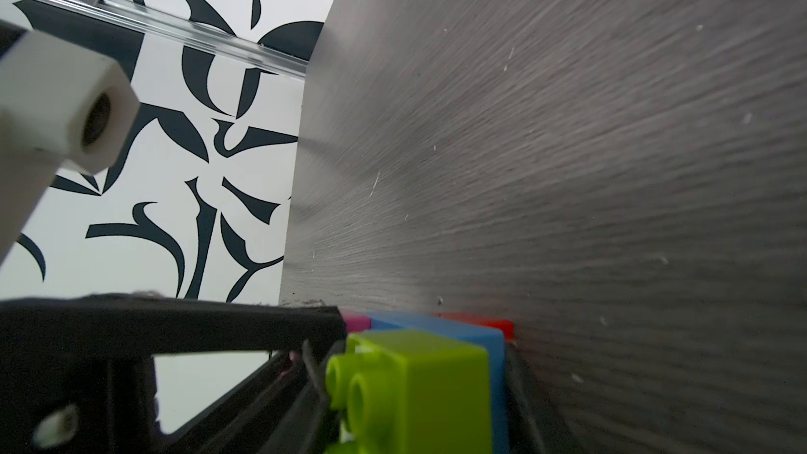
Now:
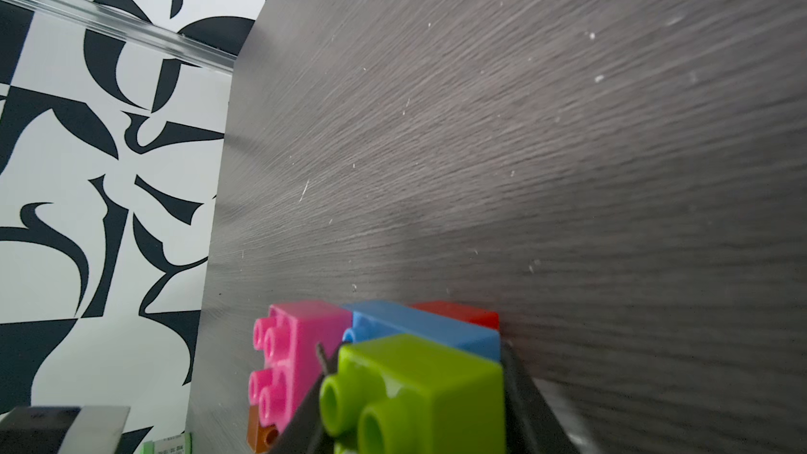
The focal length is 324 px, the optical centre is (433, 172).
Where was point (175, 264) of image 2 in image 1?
[256, 261]
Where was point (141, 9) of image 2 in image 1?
[226, 23]
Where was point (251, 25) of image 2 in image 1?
[320, 28]
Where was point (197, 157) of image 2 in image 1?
[275, 159]
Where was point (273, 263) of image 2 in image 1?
[342, 265]
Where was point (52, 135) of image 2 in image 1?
[157, 142]
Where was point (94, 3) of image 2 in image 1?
[189, 21]
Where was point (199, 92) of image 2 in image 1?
[276, 98]
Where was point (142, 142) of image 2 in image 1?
[228, 146]
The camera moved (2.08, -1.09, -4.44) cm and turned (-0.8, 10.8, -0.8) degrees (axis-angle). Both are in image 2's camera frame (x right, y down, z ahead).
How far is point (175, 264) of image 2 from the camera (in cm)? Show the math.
In image 1: (256, 261)
Lens distortion: small
With the camera's turn undone = (256, 261) rotated by (0.8, -10.8, 0.8) degrees = (166, 265)
Shift in x = 166 - 175 = -9 px, too small to triangulate
Estimated depth ≈ 61.6 cm
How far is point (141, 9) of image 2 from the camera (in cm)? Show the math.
In image 1: (226, 23)
Lens distortion: small, but non-square pixels can throw off triangulation
Estimated depth ≈ 59.0 cm
